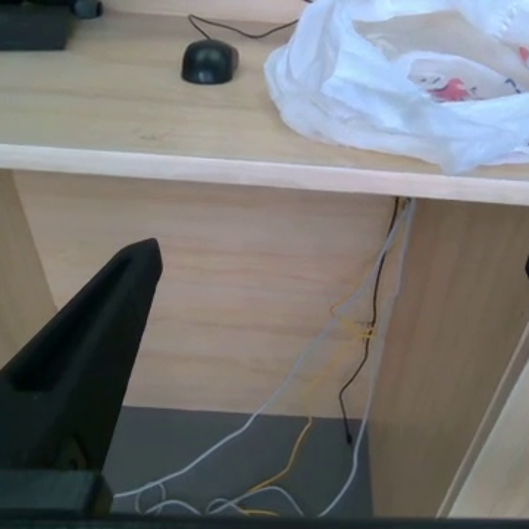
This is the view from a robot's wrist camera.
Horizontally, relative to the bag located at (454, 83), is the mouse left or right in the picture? left
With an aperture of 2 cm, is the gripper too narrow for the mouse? yes
